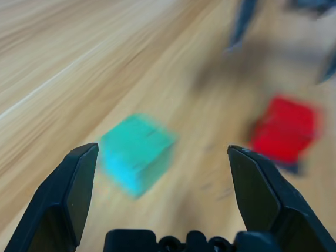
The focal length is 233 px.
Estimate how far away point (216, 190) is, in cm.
18.7
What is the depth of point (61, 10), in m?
0.402
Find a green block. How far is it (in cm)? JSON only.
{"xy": [136, 153], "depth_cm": 15.5}
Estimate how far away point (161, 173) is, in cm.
18.7
